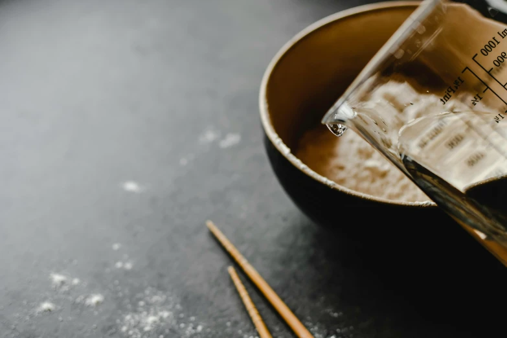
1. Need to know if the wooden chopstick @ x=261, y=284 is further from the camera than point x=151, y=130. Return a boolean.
False
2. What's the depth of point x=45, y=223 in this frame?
About 51.3 cm.
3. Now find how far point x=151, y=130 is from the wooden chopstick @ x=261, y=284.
About 21.2 cm.
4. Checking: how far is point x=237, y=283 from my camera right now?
About 45.5 cm.
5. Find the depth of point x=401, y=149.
About 36.4 cm.
